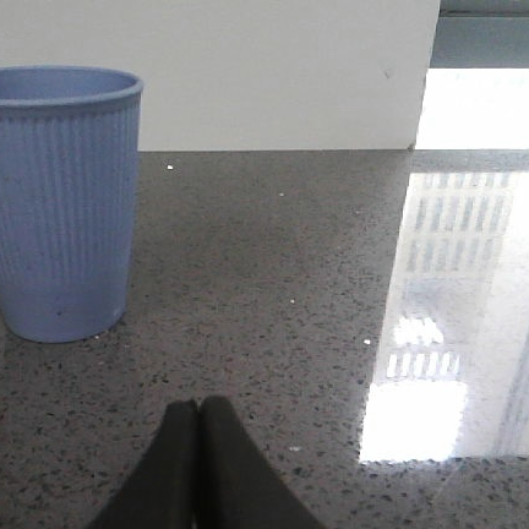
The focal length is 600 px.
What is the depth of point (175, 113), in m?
0.53
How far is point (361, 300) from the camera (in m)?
0.31
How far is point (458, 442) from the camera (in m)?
0.21
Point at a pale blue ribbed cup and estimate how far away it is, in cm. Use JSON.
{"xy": [43, 202], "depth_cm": 22.6}
